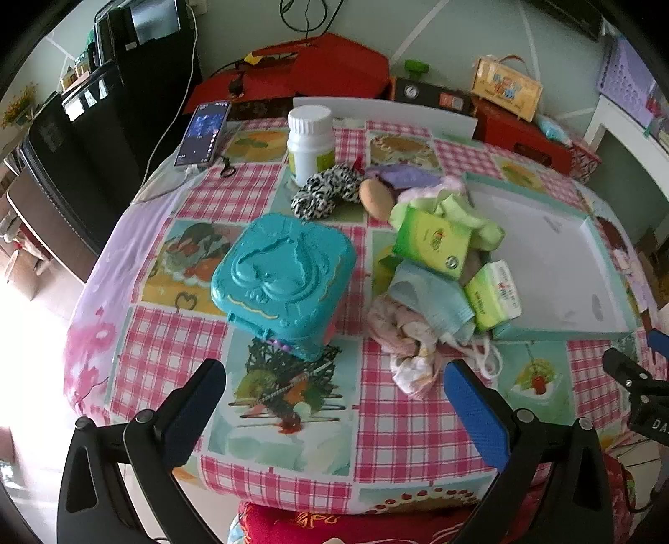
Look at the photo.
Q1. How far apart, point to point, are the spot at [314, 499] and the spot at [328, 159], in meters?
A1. ~0.341 m.

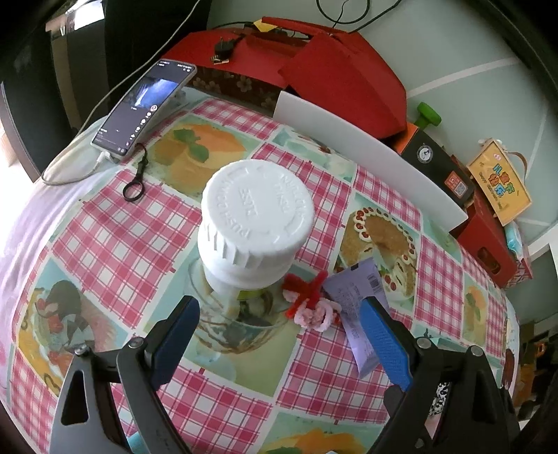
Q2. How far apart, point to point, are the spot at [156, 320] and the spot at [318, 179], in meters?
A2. ~0.220 m.

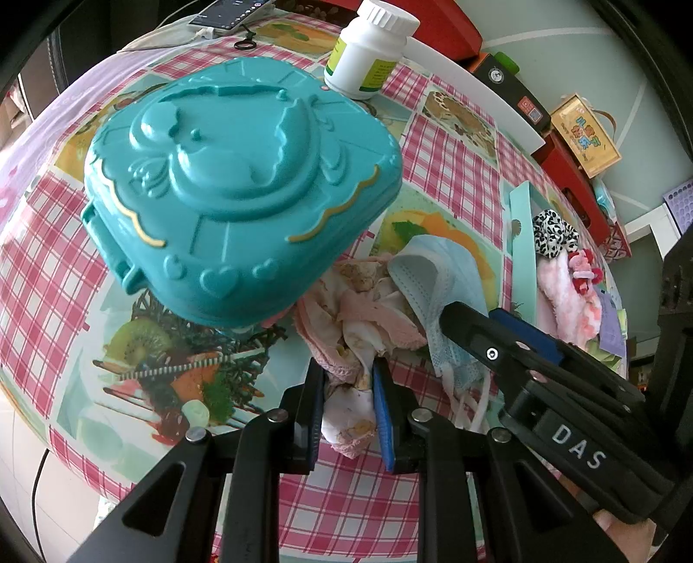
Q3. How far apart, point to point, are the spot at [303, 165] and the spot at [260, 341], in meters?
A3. ~0.092 m.

